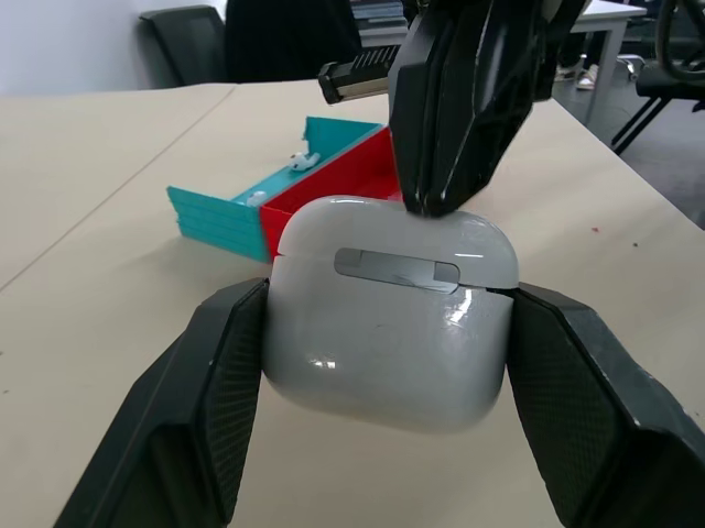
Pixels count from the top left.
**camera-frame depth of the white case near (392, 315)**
approximately 8.4cm

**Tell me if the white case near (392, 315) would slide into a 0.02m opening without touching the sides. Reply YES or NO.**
NO

